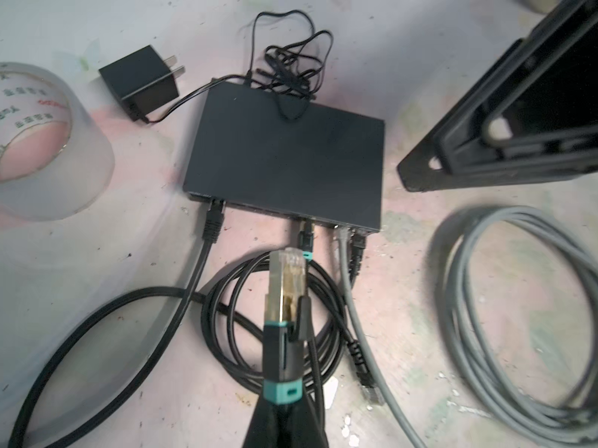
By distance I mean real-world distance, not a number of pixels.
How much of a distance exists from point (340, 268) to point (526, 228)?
0.654 ft

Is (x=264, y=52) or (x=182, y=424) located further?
(x=264, y=52)

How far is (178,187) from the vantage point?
0.694ft

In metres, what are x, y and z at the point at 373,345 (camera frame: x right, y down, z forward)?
(0.061, 0.094, 0.206)

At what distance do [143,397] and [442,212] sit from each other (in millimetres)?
296

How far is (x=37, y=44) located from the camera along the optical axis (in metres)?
0.227

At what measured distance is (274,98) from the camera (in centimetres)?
22.8

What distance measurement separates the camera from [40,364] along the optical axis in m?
0.153

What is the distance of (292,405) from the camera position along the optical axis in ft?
0.243

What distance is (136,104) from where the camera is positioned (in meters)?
0.211

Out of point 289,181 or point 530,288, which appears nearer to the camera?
point 289,181

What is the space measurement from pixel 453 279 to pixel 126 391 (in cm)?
25.9

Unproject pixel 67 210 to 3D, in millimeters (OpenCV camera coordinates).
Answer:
(-174, -9, 178)

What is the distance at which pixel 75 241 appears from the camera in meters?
0.181

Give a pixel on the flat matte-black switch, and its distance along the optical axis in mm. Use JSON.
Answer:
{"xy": [285, 155], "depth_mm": 214}

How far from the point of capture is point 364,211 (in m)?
0.212

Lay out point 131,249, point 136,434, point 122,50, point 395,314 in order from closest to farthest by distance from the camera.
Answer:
point 136,434 < point 131,249 < point 395,314 < point 122,50

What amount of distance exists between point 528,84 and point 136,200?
0.772 ft
